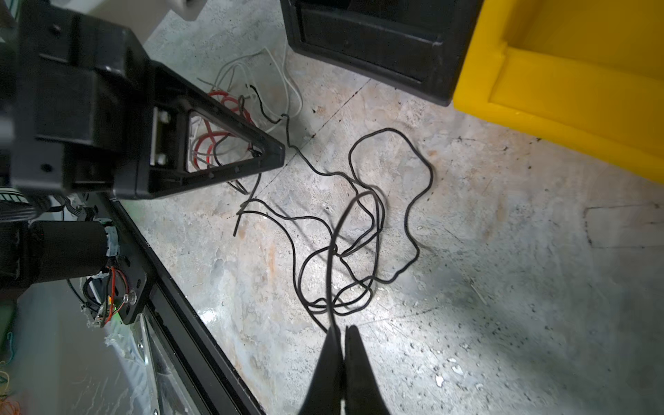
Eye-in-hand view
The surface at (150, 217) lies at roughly 28 cm from the camera.
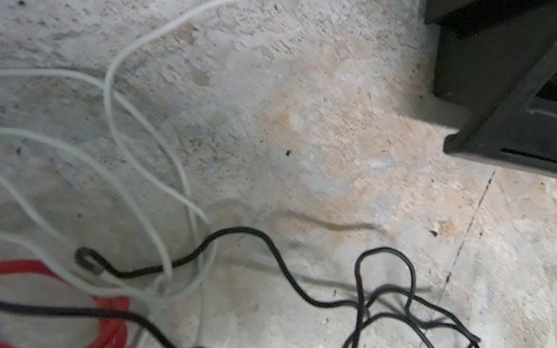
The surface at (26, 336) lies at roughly 13 cm from the camera.
